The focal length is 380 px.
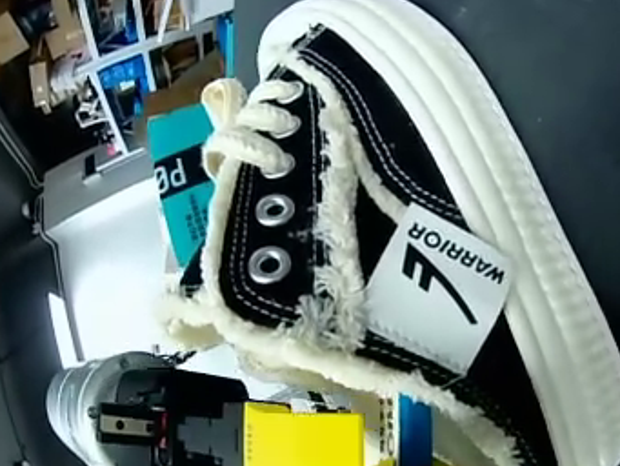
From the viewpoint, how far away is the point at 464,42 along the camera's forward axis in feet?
0.396

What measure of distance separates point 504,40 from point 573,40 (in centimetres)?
2.7

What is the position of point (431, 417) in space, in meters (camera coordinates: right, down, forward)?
(0.030, 0.047, 0.086)

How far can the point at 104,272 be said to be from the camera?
3.316 m

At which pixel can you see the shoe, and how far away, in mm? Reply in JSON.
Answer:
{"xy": [399, 268], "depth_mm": 99}

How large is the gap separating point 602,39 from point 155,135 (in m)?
0.499

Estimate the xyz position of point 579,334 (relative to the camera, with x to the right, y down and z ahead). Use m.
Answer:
(0.075, 0.026, 0.085)

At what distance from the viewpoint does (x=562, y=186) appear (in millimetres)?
98

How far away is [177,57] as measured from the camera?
2.724 meters

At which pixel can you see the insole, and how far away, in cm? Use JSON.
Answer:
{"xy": [411, 452], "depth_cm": 8.2}

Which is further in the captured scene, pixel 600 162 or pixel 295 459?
pixel 295 459

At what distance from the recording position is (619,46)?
0.065 m

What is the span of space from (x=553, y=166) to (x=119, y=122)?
3.602 m

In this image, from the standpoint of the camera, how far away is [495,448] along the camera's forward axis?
0.076 metres

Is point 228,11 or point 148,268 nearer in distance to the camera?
point 228,11

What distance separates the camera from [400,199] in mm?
109

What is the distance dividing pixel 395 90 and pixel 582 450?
4.99 inches

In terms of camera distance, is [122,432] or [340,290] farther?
[122,432]

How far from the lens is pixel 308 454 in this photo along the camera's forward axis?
11.7cm
